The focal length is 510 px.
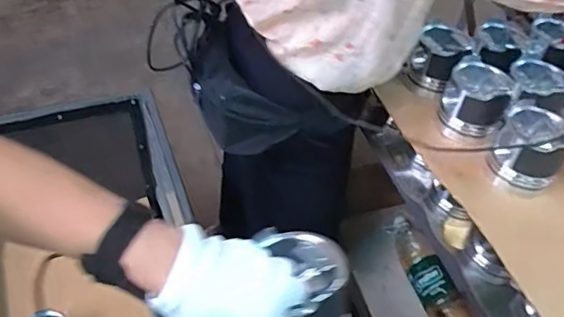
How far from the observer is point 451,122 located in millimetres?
816

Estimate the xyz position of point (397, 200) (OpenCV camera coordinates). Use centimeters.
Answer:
(31.9, 11.6, 138.8)

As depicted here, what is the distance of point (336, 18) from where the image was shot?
2.251ft

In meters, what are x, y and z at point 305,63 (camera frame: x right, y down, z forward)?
(0.035, -0.140, 0.746)

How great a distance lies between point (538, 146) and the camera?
679 millimetres

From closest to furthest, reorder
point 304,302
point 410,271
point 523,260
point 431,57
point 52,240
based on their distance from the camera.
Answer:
point 52,240 → point 304,302 → point 523,260 → point 431,57 → point 410,271

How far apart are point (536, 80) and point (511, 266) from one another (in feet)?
1.11

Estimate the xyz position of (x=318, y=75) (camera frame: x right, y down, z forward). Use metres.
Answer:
(0.055, -0.124, 0.748)

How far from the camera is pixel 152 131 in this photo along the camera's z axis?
4.106 feet

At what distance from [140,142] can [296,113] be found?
0.60 m

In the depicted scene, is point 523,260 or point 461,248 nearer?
point 523,260

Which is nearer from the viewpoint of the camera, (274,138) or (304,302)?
(304,302)

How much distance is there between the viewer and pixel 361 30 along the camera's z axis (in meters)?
0.69

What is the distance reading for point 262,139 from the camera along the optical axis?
0.84 m

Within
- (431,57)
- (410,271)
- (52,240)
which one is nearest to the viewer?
(52,240)

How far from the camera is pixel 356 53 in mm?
713

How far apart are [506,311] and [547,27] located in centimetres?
54.4

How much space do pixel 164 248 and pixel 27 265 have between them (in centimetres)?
105.6

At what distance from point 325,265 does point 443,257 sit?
1.415 ft

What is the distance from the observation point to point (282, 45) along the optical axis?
2.462 feet

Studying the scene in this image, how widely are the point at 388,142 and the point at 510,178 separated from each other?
11.85 inches

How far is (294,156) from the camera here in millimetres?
882
